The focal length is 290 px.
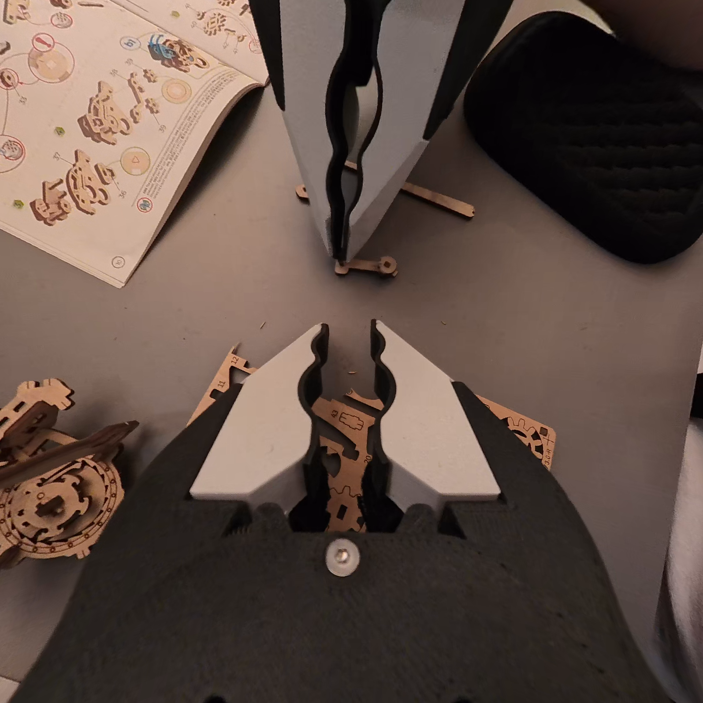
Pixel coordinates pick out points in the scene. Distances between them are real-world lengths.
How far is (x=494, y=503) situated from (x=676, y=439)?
0.212 metres

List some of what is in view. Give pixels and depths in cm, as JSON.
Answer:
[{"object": "thin wooden strip", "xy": [441, 199], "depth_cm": 18.5}, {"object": "grey table", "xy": [228, 304], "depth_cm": 16.1}]

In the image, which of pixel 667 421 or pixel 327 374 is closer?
pixel 327 374

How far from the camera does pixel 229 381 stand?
152 millimetres

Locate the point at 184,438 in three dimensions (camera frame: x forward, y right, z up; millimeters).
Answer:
(76, -43, -23)

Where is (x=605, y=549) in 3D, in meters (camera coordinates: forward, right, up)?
(0.166, 0.143, -0.112)

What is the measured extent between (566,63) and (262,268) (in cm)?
24.3

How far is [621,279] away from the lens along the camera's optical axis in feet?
0.648

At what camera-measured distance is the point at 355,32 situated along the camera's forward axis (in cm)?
10.6

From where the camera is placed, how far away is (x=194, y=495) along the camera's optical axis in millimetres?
64

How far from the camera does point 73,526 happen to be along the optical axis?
124mm

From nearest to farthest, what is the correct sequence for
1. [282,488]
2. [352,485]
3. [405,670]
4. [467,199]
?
[405,670] → [282,488] → [352,485] → [467,199]

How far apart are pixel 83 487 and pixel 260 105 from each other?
0.226m

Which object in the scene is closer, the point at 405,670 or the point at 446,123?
the point at 405,670

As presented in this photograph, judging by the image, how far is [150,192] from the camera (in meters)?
0.158

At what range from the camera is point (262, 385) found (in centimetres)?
9.4

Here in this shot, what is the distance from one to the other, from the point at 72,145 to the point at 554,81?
28.9cm

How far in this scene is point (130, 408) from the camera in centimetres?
14.6
